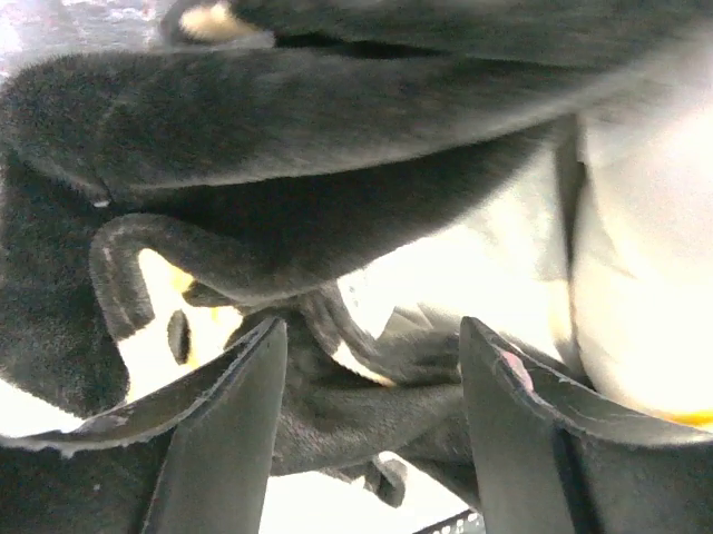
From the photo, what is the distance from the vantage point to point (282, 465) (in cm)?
24.6

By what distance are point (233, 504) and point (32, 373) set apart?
0.13m

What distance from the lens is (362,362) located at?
231mm

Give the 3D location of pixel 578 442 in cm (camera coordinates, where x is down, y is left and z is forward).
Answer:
(2.2, -2.8, 5.9)

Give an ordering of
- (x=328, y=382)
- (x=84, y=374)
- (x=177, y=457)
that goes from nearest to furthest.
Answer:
(x=177, y=457), (x=84, y=374), (x=328, y=382)

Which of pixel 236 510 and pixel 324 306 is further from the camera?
pixel 324 306

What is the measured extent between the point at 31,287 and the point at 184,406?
0.432ft

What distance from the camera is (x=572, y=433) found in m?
0.06

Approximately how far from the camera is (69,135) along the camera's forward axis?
0.492 feet

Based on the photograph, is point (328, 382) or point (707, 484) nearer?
point (707, 484)

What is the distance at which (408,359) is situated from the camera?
23.3 cm

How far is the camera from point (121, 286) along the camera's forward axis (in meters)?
0.18

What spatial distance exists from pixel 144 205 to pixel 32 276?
0.05m

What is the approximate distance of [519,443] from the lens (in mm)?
83

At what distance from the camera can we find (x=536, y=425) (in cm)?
7.4

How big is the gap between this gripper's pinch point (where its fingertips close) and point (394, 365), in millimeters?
89

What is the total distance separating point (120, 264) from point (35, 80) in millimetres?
63

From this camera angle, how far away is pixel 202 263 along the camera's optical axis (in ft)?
0.54

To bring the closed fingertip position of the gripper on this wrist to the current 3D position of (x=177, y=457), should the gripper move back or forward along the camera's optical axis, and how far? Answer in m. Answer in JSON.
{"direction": "back", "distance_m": 0.082}

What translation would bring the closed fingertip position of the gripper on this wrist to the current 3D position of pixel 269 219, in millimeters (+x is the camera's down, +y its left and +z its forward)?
(-35, 34, 13)

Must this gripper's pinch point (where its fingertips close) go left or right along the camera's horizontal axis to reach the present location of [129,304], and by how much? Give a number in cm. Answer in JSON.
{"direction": "left", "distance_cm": 9.0}

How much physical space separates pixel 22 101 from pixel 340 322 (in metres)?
0.14

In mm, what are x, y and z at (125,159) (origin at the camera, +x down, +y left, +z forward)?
(-32, 69, 147)

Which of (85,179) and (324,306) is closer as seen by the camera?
(85,179)

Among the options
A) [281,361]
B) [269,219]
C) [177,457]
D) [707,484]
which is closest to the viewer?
[707,484]

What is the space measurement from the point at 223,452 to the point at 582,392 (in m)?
0.07

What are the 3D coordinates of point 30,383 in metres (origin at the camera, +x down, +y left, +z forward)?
(0.044, 0.122, 0.184)
